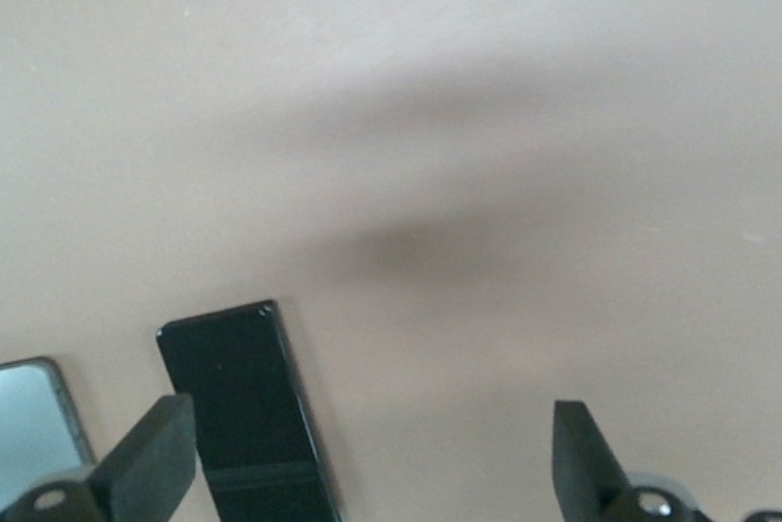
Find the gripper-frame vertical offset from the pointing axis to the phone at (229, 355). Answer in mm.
Shift 58 millimetres down.
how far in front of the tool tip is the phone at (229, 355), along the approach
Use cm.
18.8 centimetres along the approach axis.
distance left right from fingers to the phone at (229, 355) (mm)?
Best guess: 99 millimetres left.
